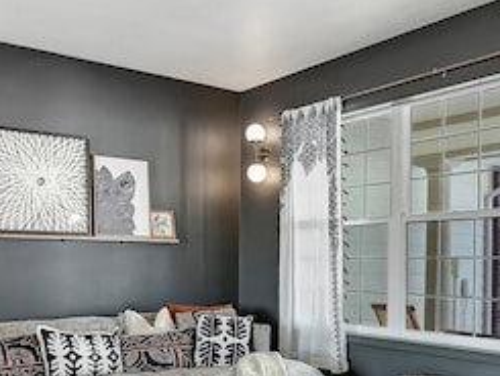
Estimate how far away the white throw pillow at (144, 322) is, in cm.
448.0
